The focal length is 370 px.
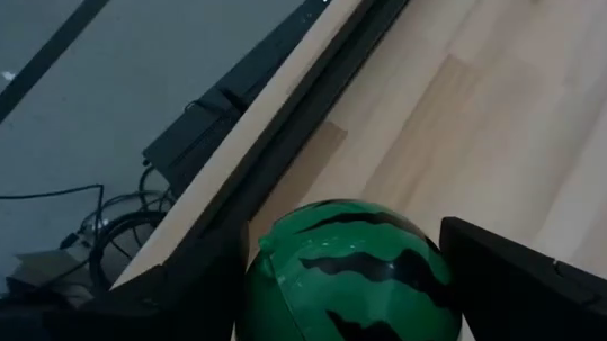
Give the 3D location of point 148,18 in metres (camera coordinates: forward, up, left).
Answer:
(1.202, 0.496, 0.505)

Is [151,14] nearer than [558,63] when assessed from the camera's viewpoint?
No

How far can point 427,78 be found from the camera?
216mm

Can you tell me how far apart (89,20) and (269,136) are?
131.5 cm

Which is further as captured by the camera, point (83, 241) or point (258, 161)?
point (83, 241)

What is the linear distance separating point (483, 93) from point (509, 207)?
0.222 ft

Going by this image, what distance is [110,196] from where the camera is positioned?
3.521ft

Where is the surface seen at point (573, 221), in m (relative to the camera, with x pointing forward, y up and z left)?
(0.192, -0.028, -0.147)

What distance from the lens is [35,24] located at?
1.23 metres

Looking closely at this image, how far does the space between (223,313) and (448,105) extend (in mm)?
179

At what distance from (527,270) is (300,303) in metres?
0.04

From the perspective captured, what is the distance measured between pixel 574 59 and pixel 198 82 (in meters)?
1.06

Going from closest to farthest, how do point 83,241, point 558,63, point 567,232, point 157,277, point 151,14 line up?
1. point 157,277
2. point 567,232
3. point 558,63
4. point 83,241
5. point 151,14

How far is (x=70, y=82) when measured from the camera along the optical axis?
1167 mm

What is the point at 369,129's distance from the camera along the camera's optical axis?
0.21 metres

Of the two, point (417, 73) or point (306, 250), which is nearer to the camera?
point (306, 250)

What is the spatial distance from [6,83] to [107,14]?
0.39 m

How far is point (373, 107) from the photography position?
0.701 ft

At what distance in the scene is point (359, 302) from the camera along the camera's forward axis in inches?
2.95

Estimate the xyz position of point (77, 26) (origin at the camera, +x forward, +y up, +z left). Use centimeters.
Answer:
(121.3, 47.3, 74.1)

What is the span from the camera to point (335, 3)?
22.1 cm

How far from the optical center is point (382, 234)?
0.08 m

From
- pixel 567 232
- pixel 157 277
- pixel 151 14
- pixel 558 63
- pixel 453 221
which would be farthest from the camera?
pixel 151 14
